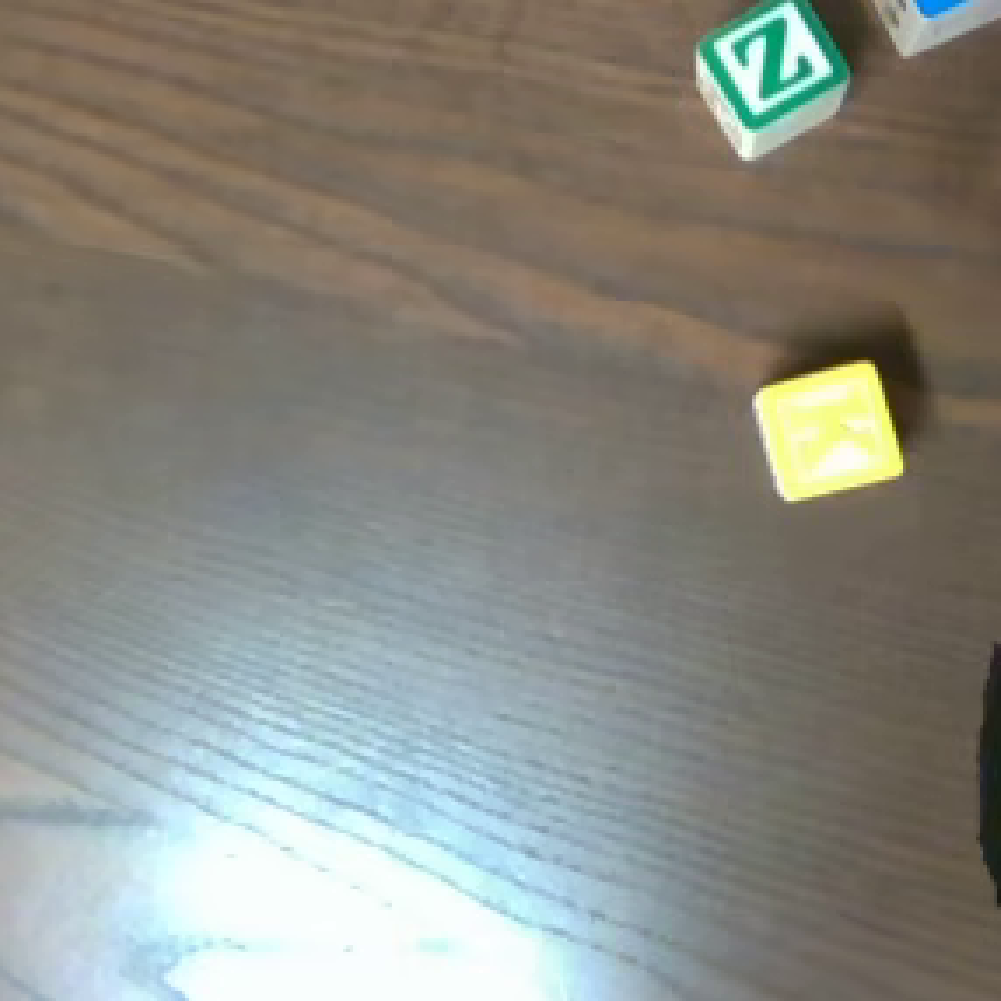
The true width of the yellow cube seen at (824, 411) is 3.1 cm.
